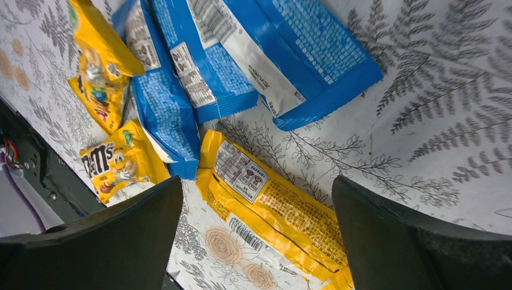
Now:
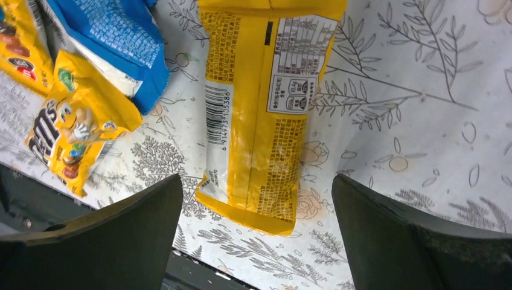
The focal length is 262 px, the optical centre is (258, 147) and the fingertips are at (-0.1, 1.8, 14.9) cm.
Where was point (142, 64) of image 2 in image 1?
[182, 157]
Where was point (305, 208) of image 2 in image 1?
[261, 281]
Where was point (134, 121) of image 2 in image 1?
[163, 179]
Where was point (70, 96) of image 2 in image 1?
[126, 149]
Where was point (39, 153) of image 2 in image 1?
[87, 167]
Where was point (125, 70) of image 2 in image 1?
[169, 154]
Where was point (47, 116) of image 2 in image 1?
[105, 153]
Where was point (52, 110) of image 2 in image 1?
[110, 152]
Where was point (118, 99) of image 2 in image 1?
[157, 163]
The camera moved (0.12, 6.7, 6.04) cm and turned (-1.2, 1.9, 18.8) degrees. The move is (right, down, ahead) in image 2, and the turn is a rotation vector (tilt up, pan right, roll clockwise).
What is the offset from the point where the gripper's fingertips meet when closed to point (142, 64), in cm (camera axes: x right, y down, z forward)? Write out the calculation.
Same point in image 1: (182, 157)
Lens distortion: small
With the camera's turn undone = (182, 157) rotated by (1.2, -1.9, -18.8) degrees = (179, 177)
Shift in y = 177 - 64 = 113 px
Pixels from centre = 177 - 147 = 30 px
Depth = (focal length × move down - pixels from centre × move ahead) / shift = (262 × 6.7 - 30 × 6.04) / 113 = (1755.4 - 181.2) / 113 = 1574.2 / 113 = 13.9 cm
Right of the camera = (x - centre x) × depth / focal length = (142 - 258) × 13.9 / 262 = -6.2 cm
Down from the camera = (y - centre y) × depth / focal length = (64 - 147) × 13.9 / 262 = -4.4 cm
Offset = (right, down, depth) - fingertips = (-6.2, -4.4, 13.9) - (-0.1, 1.8, 14.9) = (-6.1, -6.2, -1.0) cm
Would the fingertips close on that exact spot? no
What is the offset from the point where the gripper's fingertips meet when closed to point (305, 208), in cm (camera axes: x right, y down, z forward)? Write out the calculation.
Same point in image 1: (261, 281)
Lens distortion: small
With the camera's turn undone = (261, 281) rotated by (1.2, -1.9, -18.8) degrees = (294, 267)
Shift in y = 267 - 208 = 59 px
Pixels from centre = 267 - 147 = 120 px
Depth = (focal length × move down - pixels from centre × move ahead) / shift = (262 × 6.7 - 120 × 6.04) / 59 = (1755.4 - 724.8) / 59 = 1030.6 / 59 = 17.5 cm
Right of the camera = (x - centre x) × depth / focal length = (305 - 258) × 17.5 / 262 = 3.1 cm
Down from the camera = (y - centre y) × depth / focal length = (208 - 147) × 17.5 / 262 = 4.1 cm
Offset = (right, down, depth) - fingertips = (3.1, 4.1, 17.5) - (-0.1, 1.8, 14.9) = (3.2, 2.3, 2.6) cm
Would the fingertips close on that exact spot? no
